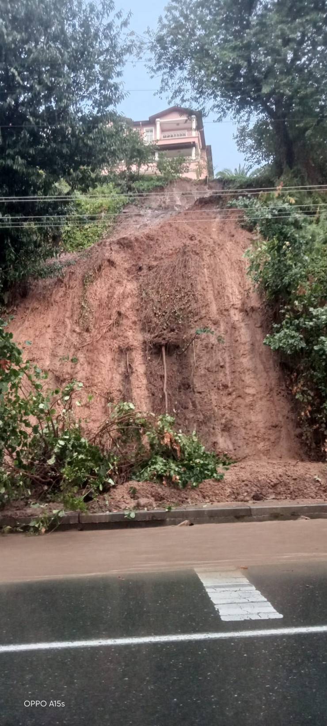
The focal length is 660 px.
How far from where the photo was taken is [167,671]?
4148 mm

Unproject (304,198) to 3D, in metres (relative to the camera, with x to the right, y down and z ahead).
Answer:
(3.58, -4.18, 16.73)

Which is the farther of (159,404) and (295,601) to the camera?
(159,404)

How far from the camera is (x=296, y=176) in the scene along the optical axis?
17.9m

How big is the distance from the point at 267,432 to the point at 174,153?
13.3 m

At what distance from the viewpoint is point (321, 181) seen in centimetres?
1845

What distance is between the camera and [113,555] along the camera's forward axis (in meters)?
7.66

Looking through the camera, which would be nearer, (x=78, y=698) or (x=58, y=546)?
(x=78, y=698)

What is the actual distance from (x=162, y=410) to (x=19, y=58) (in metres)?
7.43

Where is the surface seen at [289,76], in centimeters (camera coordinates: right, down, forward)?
(318, -724, 1666)

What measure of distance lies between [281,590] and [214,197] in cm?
1345

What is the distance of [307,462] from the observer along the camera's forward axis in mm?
11555

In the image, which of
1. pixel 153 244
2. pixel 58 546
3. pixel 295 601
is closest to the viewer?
pixel 295 601

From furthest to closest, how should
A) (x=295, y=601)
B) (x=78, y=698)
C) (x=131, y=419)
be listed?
(x=131, y=419)
(x=295, y=601)
(x=78, y=698)

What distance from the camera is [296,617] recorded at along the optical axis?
5.13 meters

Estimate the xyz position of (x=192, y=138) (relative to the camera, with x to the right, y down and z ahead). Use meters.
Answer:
(1.42, -10.88, 31.88)

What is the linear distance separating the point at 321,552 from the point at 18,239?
9943mm

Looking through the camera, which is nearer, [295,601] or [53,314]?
[295,601]

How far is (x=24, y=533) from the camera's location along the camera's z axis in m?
9.07

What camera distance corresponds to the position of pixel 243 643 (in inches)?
182

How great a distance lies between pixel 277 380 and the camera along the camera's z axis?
12992mm

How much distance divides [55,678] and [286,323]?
8877mm

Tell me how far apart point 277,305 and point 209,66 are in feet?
26.3
